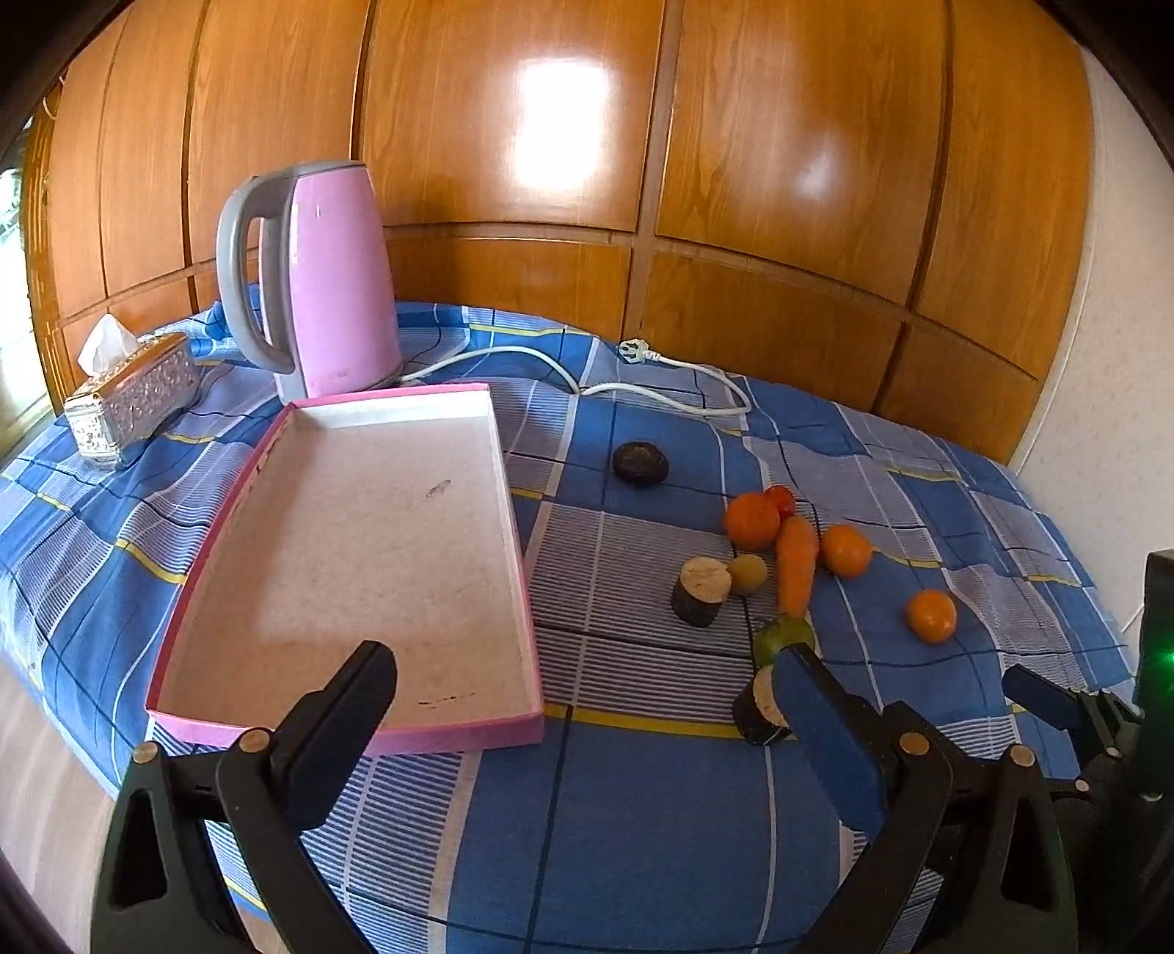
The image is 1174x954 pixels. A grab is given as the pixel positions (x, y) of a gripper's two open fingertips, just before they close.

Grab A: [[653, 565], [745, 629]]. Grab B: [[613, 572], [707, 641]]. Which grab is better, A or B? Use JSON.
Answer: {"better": "A", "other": "slips"}

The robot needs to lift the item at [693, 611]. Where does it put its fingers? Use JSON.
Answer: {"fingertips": [[659, 577], [739, 613]]}

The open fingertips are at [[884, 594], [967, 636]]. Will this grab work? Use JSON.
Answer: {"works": true}

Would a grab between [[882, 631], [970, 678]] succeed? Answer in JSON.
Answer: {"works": false, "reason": "misses"}

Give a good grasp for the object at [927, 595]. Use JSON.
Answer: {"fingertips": [[895, 595], [958, 645]]}

